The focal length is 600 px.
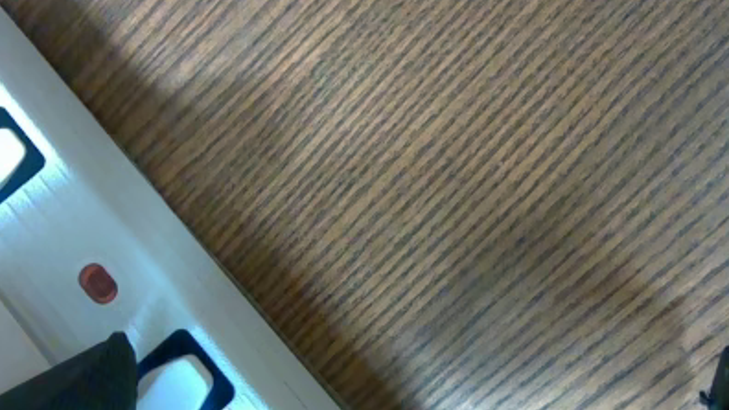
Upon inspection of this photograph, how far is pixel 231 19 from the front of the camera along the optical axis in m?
0.121

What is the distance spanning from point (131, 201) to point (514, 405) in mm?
82

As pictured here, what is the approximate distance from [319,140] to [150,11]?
4.6 cm

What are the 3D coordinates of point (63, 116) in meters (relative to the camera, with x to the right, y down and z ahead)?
(-0.058, -0.018, 0.121)

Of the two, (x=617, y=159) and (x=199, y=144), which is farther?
(x=199, y=144)

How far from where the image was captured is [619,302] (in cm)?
10.4

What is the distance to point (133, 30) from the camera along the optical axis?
0.128m

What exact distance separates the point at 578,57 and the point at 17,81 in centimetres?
10.5

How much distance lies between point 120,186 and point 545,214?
0.265 ft

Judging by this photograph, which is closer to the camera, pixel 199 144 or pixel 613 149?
pixel 613 149

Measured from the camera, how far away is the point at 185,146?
127 millimetres

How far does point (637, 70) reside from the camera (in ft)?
0.323

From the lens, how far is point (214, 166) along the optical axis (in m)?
0.125

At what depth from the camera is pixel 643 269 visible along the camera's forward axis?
0.335 feet

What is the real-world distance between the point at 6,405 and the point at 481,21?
0.090m

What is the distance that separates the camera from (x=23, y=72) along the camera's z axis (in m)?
0.122

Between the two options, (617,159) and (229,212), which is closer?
(617,159)

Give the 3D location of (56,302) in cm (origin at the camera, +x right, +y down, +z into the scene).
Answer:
(-5.3, 1.7, 11.1)

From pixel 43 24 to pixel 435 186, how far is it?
9.3 centimetres

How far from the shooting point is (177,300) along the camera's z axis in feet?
0.363

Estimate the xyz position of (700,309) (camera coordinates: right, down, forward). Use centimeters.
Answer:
(5.9, 1.8, 10.0)
